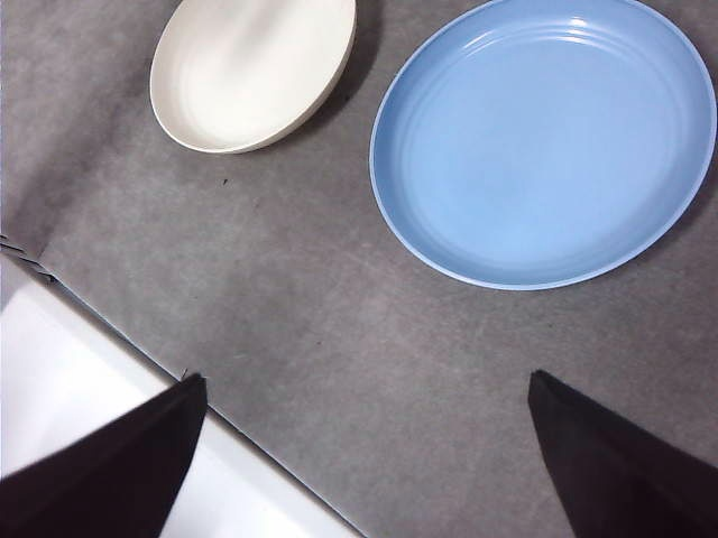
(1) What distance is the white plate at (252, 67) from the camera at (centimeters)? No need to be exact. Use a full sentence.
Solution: Looking through the camera, the white plate at (252, 67) is about 44 cm away.
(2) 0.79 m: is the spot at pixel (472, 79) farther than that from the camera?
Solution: no
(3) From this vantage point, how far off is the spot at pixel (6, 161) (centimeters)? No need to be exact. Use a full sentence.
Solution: The camera is separated from the spot at pixel (6, 161) by 55 cm.
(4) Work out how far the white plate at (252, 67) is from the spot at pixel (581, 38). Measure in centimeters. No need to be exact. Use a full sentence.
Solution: The actual distance between the white plate at (252, 67) and the spot at pixel (581, 38) is close to 26 cm.
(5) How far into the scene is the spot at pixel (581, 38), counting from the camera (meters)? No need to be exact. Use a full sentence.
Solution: The spot at pixel (581, 38) has a depth from the camera of 0.34 m.
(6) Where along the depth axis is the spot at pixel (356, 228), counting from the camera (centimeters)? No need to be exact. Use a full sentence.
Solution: The camera sees the spot at pixel (356, 228) at a depth of 36 cm.
